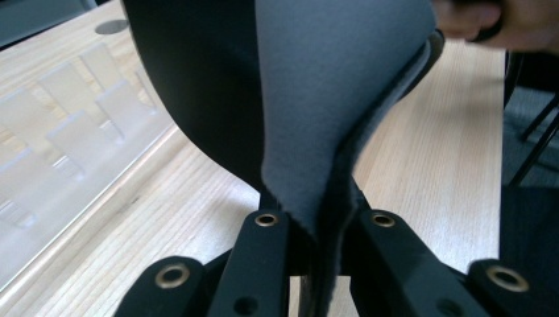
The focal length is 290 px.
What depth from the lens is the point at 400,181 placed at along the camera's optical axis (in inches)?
9.70

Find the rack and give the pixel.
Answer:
(67, 132)

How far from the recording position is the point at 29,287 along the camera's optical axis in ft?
0.570

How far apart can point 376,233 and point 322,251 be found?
0.016m

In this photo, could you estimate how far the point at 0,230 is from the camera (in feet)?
0.635

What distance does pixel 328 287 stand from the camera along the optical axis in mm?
79

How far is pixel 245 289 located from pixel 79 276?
0.640ft

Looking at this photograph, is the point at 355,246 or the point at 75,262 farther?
the point at 75,262

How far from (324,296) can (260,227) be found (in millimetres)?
28

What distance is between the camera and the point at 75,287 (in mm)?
183

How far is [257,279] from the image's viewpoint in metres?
0.055

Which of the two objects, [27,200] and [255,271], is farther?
[27,200]

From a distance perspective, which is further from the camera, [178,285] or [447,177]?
[447,177]

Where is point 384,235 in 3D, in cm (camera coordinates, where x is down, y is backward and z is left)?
(1.8, -6.8, -2.5)

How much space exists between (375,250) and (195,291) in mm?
39

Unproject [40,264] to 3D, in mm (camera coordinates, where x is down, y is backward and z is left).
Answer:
(69, -186, 157)

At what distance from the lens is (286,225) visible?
0.073 metres

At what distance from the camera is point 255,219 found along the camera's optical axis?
76mm
